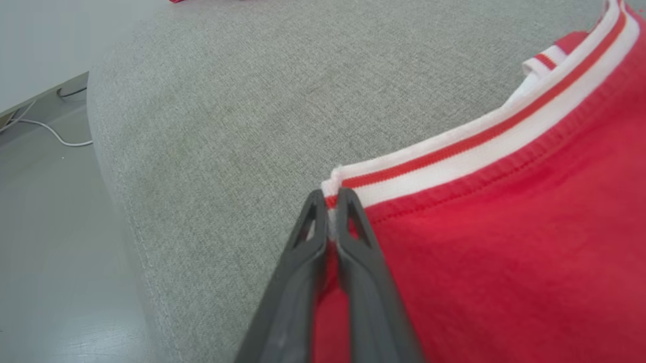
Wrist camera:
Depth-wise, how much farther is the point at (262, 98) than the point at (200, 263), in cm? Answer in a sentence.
My estimate is 5.0 cm.
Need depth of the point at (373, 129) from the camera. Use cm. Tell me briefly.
Somewhere near 16.6 cm.
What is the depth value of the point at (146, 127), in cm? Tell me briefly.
Estimated at 23.3 cm.
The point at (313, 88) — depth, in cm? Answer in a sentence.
Its depth is about 19.6 cm.
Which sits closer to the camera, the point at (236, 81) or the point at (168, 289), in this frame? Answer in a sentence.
The point at (168, 289) is closer to the camera.
